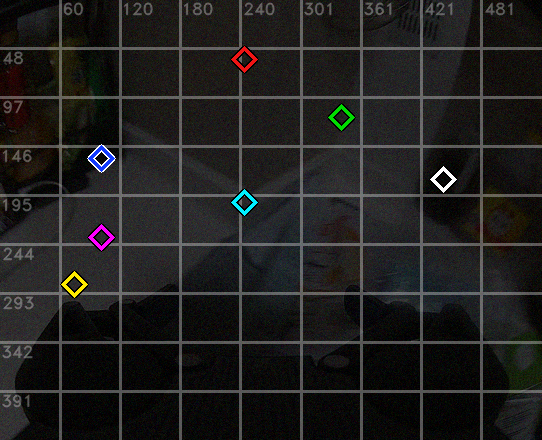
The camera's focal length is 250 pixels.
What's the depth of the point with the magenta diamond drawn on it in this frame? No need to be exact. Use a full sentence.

The z-distance from the camera to the point with the magenta diamond drawn on it is 27 centimeters.

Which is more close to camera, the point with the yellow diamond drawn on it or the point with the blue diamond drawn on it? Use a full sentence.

Of the two, the point with the yellow diamond drawn on it and the point with the blue diamond drawn on it, the one nearest the camera is the point with the yellow diamond drawn on it.

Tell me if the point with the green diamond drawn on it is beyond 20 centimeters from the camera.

yes

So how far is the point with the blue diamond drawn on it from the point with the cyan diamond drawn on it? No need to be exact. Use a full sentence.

The point with the cyan diamond drawn on it lies at a distance from the point with the blue diamond drawn on it of about 29 centimeters.

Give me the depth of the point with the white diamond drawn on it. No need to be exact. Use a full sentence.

The point with the white diamond drawn on it lies at roughly 35 centimeters from the camera.

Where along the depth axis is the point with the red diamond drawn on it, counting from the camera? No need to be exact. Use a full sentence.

Along the camera's viewing axis, the point with the red diamond drawn on it is 19 centimeters out.

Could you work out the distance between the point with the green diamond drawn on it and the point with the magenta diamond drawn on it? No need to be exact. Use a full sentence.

Taking depth into account, the point with the green diamond drawn on it and the point with the magenta diamond drawn on it are 38 centimeters apart.

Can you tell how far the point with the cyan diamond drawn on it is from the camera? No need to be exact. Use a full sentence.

Measured from the camera, the point with the cyan diamond drawn on it is 27 centimeters away.

